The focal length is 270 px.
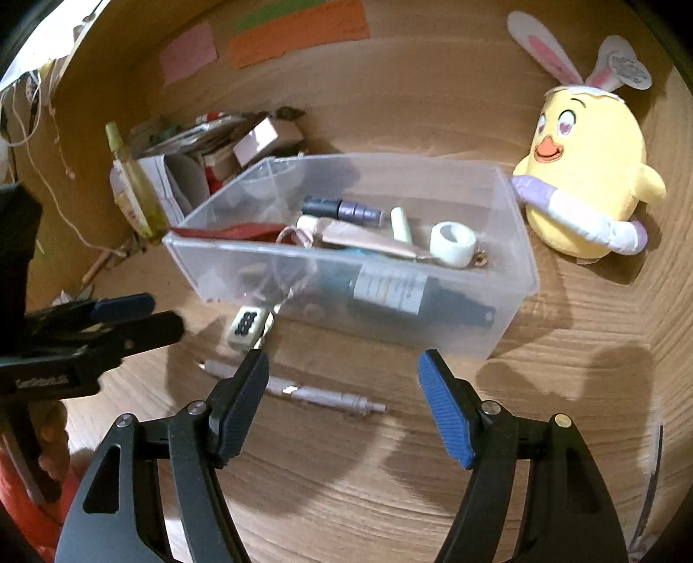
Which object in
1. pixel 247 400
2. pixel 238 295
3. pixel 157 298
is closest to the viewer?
pixel 247 400

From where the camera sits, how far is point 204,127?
265 millimetres

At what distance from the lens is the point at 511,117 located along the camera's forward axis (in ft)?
0.747

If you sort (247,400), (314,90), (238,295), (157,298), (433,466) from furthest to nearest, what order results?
(314,90), (157,298), (238,295), (433,466), (247,400)

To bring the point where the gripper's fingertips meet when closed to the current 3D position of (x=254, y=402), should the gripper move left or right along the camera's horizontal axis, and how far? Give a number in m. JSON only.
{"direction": "left", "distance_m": 0.034}

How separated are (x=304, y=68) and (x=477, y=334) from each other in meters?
0.373

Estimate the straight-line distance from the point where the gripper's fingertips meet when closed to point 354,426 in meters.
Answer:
0.047

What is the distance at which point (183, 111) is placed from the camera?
0.355 metres

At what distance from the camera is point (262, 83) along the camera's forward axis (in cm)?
29.8

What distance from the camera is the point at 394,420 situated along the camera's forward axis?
140 mm

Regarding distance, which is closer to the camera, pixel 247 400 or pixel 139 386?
pixel 247 400

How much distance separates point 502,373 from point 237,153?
0.385 metres

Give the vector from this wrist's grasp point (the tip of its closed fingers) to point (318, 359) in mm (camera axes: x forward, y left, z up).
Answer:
(50, 17, -13)

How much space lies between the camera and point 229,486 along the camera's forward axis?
4.64 inches

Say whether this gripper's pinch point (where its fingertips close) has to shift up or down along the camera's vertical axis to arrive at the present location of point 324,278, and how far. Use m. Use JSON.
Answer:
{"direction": "up", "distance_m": 0.042}

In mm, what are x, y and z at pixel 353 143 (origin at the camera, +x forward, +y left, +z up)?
(336, -17, 203)

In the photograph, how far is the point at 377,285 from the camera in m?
0.140

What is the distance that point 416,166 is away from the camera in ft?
0.748

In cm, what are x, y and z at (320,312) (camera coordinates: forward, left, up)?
(18.2, 1.4, -1.7)

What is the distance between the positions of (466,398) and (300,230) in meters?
0.198

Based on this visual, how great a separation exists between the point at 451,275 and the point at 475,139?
268 millimetres

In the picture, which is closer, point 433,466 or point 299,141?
point 433,466

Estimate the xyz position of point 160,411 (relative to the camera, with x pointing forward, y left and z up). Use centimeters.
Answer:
(15.8, 14.2, -9.7)

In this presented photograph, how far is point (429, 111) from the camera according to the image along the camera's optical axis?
0.879 feet

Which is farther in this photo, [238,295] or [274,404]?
[238,295]

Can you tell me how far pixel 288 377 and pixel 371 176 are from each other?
0.666 ft

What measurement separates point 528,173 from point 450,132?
0.124m
